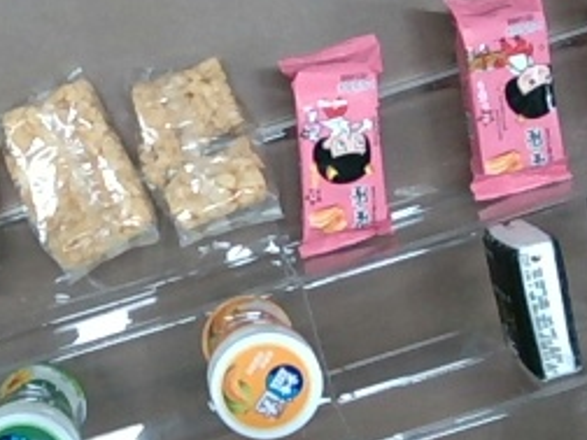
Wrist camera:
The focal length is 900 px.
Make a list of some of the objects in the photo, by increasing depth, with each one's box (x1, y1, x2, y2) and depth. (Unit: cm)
orange and white bottle: [203, 296, 324, 440], 43.3 cm
pink snack packet: [280, 35, 391, 256], 51.0 cm
wrapped cracker pack: [130, 58, 282, 244], 53.6 cm
wrapped cracker pack: [0, 72, 158, 279], 54.2 cm

